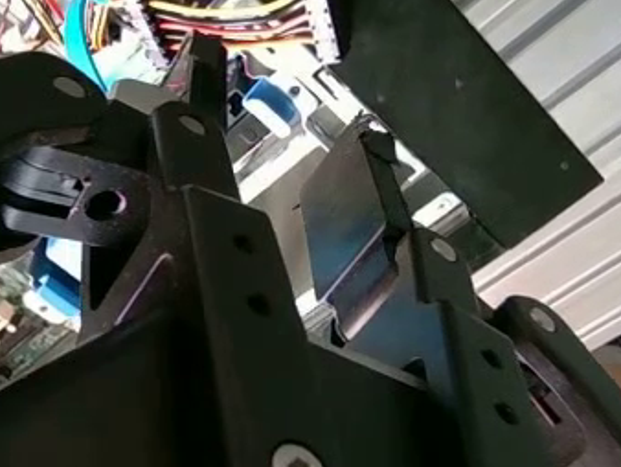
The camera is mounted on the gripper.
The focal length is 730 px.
The estimated depth of point (6, 447) from the camera is 6.1 centimetres.
Along the optical axis, point (403, 140) is offset behind point (327, 366) by 12.6 centimetres.
Point (434, 245) and point (37, 177) differ in depth, and the closer of them is point (37, 177).
Between point (542, 164) and point (153, 114), the nearer to the camera turns out to be point (153, 114).
